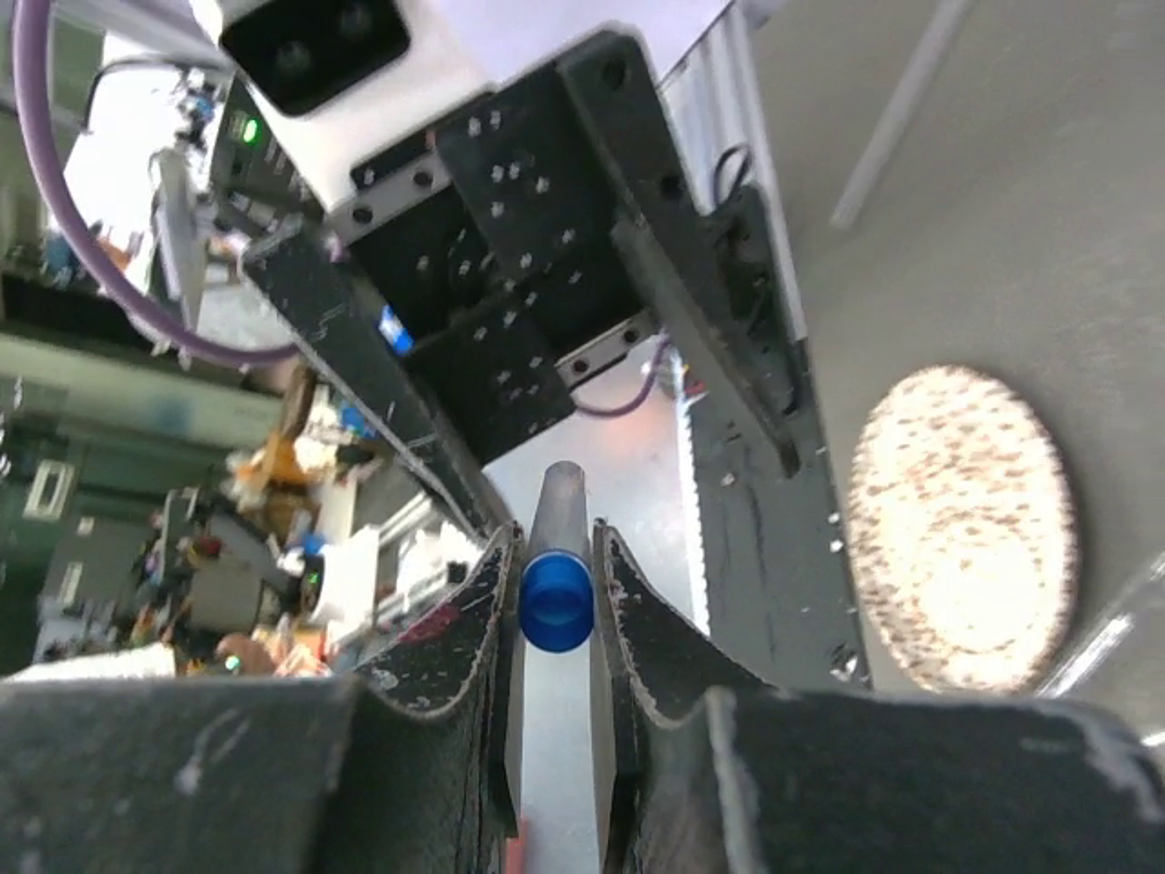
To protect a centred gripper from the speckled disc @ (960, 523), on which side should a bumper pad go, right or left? right
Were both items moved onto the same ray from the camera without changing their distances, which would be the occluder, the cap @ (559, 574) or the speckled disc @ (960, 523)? the cap
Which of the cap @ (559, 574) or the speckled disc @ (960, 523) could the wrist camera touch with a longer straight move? the speckled disc
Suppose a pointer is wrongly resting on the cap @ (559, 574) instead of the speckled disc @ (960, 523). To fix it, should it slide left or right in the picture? right
